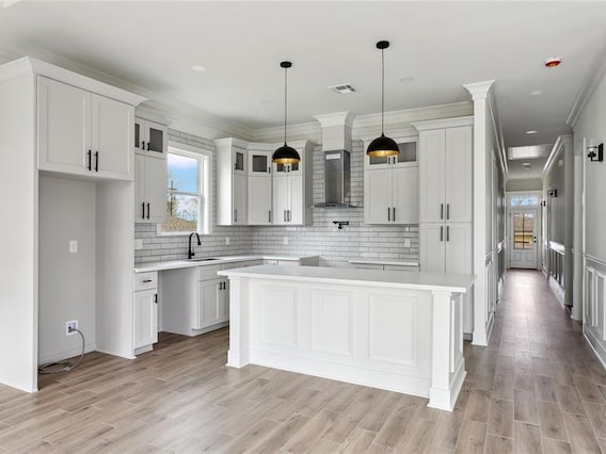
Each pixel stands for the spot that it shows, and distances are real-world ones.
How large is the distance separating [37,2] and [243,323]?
3.07 metres

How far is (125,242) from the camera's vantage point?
14.0 ft

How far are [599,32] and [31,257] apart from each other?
16.3 feet

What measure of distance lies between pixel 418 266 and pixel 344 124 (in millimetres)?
2271

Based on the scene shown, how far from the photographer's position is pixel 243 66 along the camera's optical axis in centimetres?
426

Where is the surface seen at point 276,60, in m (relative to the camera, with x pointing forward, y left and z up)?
(4.10, 0.25, 1.63)

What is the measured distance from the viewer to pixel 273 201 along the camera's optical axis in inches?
255

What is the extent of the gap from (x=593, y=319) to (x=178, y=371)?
4.28 metres

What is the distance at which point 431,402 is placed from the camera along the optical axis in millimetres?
3068

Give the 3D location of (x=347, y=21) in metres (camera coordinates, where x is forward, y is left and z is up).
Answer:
(3.32, -0.35, 1.63)

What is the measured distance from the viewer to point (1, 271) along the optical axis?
140 inches

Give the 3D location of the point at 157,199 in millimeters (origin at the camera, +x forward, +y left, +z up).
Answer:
(4936, 1709, 319)

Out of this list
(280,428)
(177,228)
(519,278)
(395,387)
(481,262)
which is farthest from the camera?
(519,278)

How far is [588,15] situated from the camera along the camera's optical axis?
3185 millimetres

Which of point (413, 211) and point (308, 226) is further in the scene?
point (308, 226)

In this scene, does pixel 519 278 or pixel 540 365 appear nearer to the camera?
pixel 540 365

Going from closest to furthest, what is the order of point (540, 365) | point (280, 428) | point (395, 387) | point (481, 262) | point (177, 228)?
point (280, 428)
point (395, 387)
point (540, 365)
point (481, 262)
point (177, 228)

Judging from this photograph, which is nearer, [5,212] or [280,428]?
[280,428]

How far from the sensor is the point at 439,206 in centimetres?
511

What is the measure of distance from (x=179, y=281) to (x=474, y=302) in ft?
11.5

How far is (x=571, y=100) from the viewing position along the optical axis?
524 cm

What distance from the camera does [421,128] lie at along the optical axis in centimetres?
518

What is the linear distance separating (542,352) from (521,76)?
9.66ft
